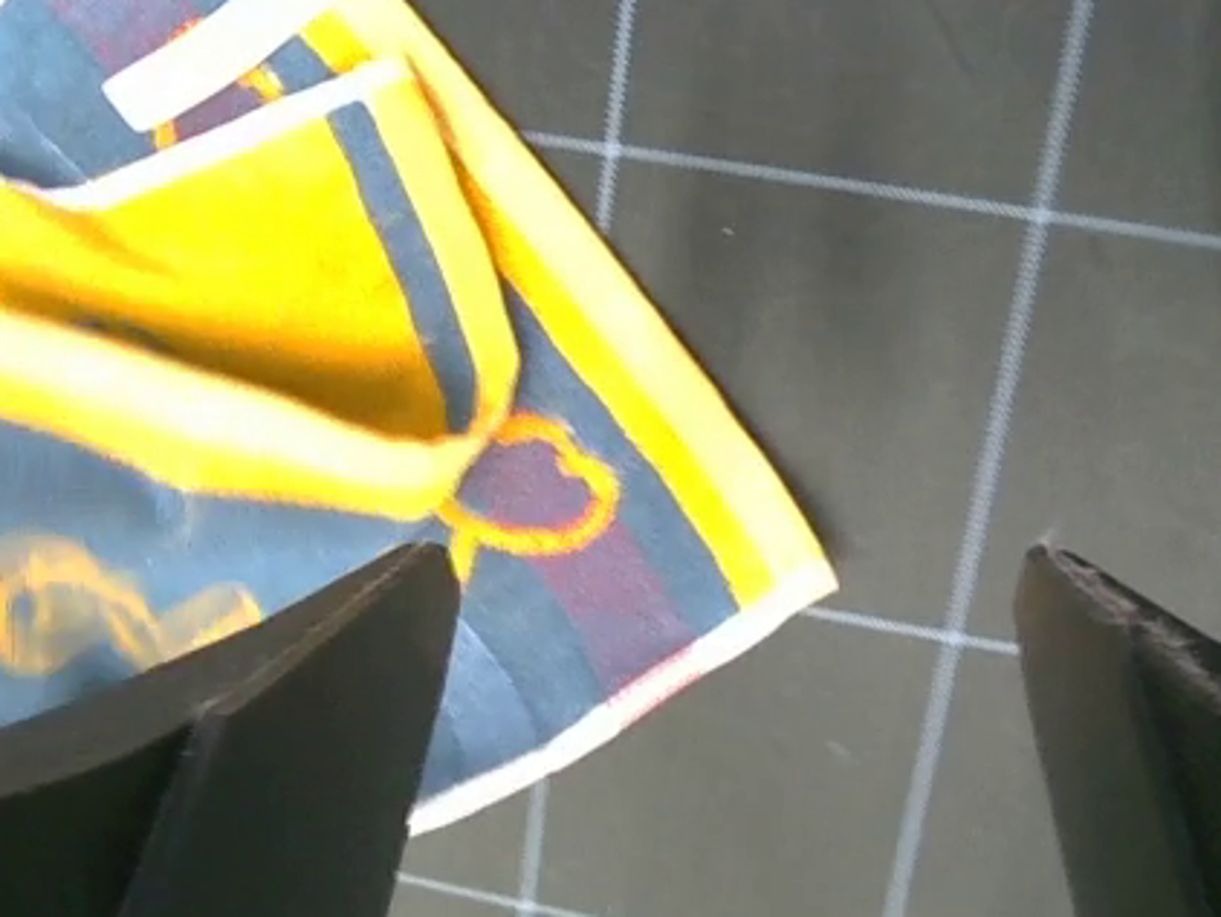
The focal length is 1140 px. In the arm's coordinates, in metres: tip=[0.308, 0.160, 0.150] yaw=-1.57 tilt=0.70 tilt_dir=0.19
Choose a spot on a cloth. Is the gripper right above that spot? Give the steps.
Cloth: at (215, 310)
Going straight down, the gripper lands at: (829, 407)
Error right in the image ≈ -0.157 m
Error up in the image ≈ 0.023 m
Image right, in the arm's axes = (cos(yaw), sin(yaw)) = (cos(-1.57), sin(-1.57)) = (0.001, -1.000)
Image up, in the arm's axes = (-sin(yaw), cos(yaw)) = (1.000, 0.001)
Move = error right × image right + error up × image up = -0.157 × (0.001, -1.000) + 0.023 × (1.000, 0.001) = (0.023, 0.157) m
New position = tip + move = (0.308, 0.160) + (0.023, 0.157) = (0.331, 0.317) m
Distance to move = √(0.023² + 0.157²) = 0.159 m
Lined up (within 0.02 m)? 0.159 ≥ 0.02, so no
